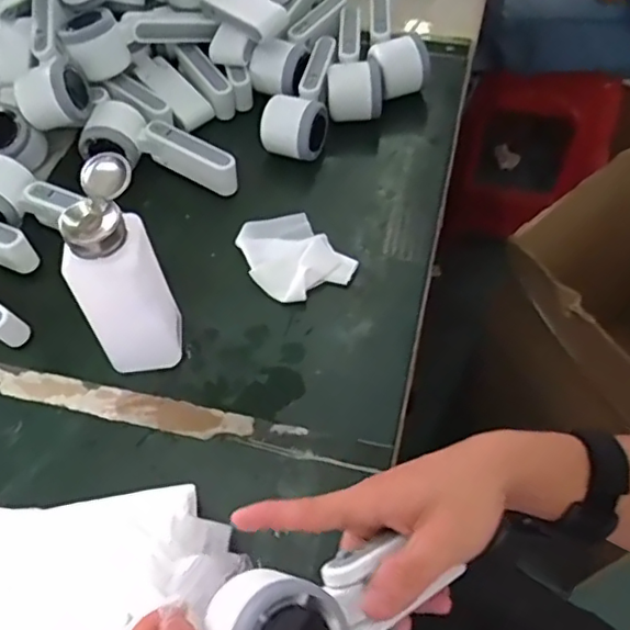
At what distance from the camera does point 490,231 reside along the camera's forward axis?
1.420 m

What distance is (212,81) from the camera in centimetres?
69.4

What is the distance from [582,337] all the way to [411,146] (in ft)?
0.988

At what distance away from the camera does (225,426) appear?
1.690ft

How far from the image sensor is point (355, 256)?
0.602m

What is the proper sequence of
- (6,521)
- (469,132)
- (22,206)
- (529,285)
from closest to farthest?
1. (6,521)
2. (22,206)
3. (529,285)
4. (469,132)

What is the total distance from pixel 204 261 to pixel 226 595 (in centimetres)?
35.1

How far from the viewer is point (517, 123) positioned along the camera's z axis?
1.491 metres

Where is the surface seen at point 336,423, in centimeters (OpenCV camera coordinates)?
(1.7, 8.7, 51.4)

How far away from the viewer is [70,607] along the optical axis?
16.17 inches

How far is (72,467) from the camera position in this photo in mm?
505

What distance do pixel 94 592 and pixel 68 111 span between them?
44.5 cm

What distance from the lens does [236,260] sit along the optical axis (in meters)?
0.607

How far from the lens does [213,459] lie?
50.1cm

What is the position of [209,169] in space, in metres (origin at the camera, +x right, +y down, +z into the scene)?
(-0.104, -0.142, 0.628)

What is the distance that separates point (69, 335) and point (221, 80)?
318 mm

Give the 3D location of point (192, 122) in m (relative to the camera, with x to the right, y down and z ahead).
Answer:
(-0.132, -0.208, 0.695)

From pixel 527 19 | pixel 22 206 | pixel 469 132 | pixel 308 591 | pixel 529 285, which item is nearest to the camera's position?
pixel 308 591

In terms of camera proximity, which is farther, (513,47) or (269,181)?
(513,47)

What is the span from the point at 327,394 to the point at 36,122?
1.310ft

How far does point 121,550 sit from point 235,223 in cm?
32.8

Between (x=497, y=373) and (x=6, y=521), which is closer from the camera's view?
(x=6, y=521)

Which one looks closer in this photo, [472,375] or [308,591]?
[308,591]
